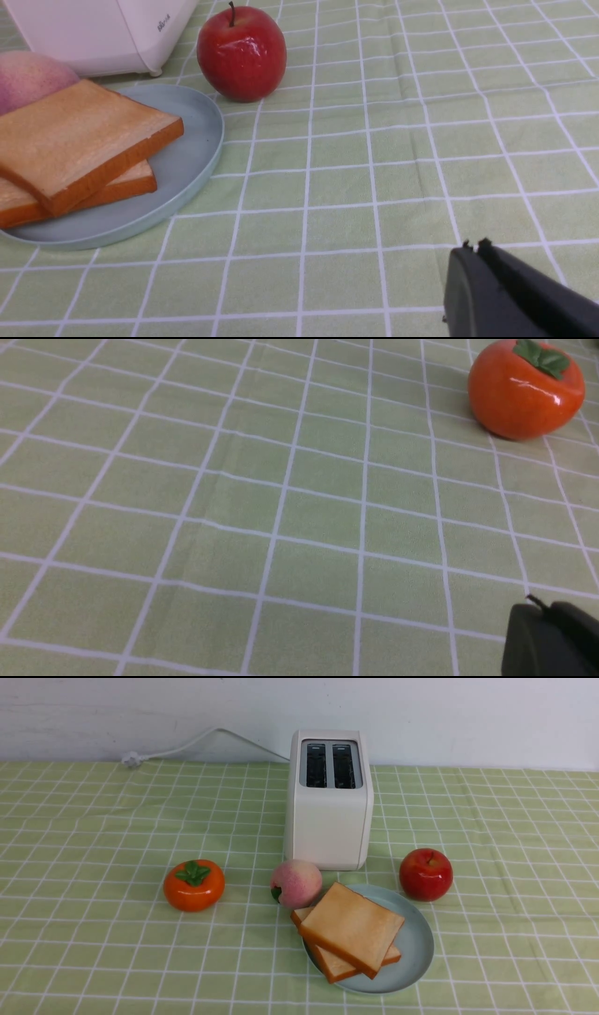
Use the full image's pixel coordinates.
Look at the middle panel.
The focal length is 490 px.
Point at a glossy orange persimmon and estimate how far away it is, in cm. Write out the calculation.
Position in the image: (525, 388)
Edge pixels: (468, 388), (585, 388)
Size in pixels = 585 - 468 = 117 px
True size ≈ 8.1 cm
Distance from the camera = focal length · true size / size in pixels = 490 · 8.1 / 117 = 33.9 cm
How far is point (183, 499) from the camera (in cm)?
25.2
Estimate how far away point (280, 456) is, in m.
0.294
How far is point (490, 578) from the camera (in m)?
0.265
